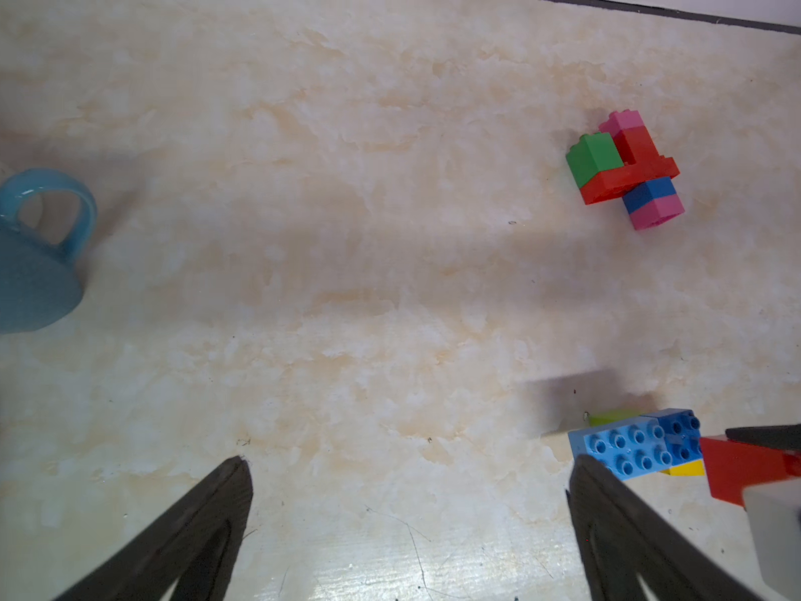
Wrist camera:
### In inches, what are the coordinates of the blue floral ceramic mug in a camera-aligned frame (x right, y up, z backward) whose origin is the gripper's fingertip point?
(-8.8, 2.1, -3.8)

